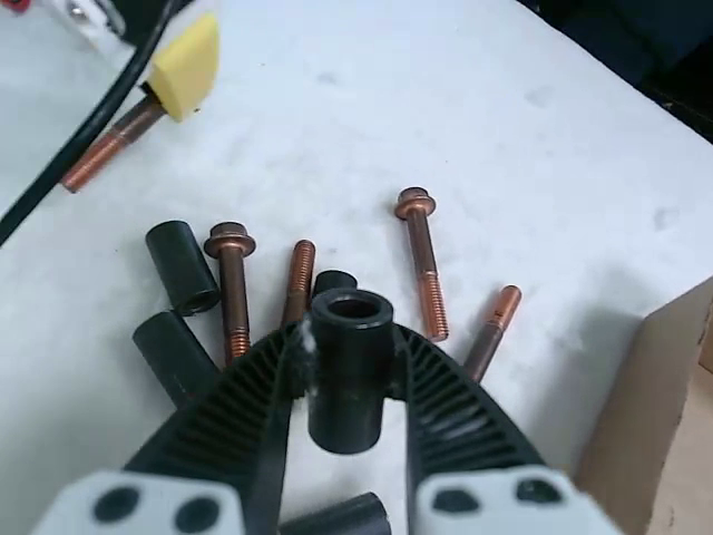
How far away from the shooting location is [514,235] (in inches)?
10.56

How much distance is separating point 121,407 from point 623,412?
0.626 feet

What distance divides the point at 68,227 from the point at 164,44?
0.419ft

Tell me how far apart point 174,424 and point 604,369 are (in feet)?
0.679

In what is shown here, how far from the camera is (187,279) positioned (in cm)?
18.3

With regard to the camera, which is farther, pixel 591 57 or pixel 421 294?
pixel 591 57

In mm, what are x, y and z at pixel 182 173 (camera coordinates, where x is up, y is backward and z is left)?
(43, -228, 83)

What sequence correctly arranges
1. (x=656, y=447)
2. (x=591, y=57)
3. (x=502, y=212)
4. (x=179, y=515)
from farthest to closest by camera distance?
(x=591, y=57) → (x=502, y=212) → (x=656, y=447) → (x=179, y=515)

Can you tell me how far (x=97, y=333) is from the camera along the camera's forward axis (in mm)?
179

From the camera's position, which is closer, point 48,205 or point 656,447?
point 656,447

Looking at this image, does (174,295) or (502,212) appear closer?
(174,295)

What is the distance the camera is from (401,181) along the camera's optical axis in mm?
266

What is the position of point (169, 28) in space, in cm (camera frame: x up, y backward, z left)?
(13.3, -28.0, 10.9)

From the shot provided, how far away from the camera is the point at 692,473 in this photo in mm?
219

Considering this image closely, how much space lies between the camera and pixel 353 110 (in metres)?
0.287

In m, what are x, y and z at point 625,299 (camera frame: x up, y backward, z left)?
(-0.016, -0.267, -0.137)

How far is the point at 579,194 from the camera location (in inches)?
11.99

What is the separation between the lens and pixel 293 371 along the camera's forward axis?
116 mm

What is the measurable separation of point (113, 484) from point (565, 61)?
16.43 inches

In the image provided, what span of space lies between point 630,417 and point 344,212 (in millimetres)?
150

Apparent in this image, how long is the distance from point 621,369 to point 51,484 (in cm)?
23.2

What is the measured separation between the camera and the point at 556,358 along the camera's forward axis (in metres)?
0.232

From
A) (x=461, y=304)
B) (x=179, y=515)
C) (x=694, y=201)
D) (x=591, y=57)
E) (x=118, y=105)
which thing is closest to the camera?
(x=179, y=515)
